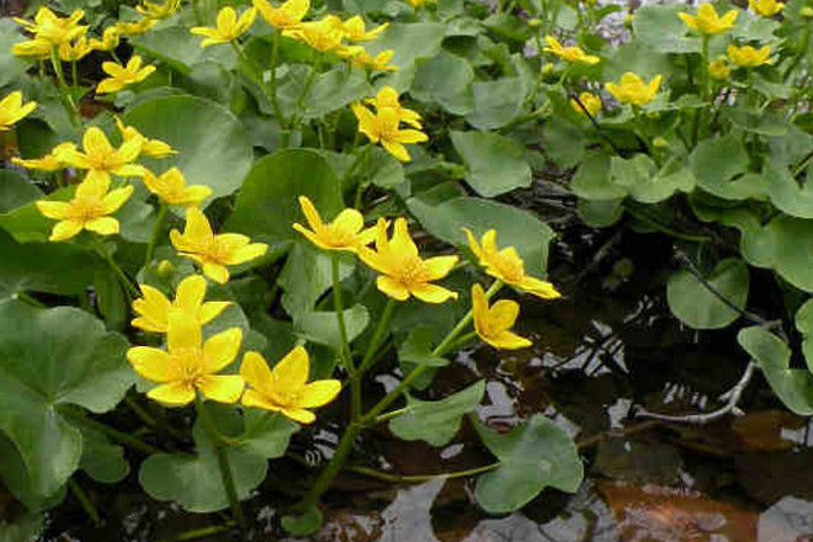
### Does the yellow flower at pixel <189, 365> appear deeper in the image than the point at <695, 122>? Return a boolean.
False

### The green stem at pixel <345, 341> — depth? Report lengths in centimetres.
Close to 55.9 cm.

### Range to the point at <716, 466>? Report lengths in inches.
Estimated at 25.1 in.

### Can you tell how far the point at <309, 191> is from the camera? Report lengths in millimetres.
Approximately 631 mm.

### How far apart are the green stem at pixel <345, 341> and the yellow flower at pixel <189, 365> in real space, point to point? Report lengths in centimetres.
About 8.5 cm apart.

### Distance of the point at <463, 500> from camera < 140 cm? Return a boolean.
True

